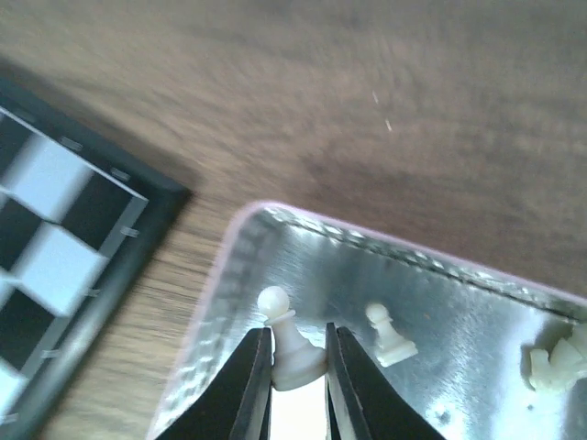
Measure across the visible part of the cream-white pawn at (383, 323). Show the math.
True size ≈ 2.5 cm
Edges: (375, 303), (399, 360)
Apparent size = sqrt((399 - 375)^2 + (360 - 303)^2) = 62 px
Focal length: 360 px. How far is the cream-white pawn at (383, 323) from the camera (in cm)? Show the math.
Distance from the camera = focal length * true size / apparent size = 360 * 2.5 / 62 = 14.5 cm
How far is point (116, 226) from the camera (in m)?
0.164
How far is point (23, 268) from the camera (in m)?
0.165
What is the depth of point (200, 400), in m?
0.059
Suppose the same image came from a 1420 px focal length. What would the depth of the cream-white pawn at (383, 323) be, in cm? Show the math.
Distance from the camera = focal length * true size / apparent size = 1420 * 2.5 / 62 = 57.3 cm
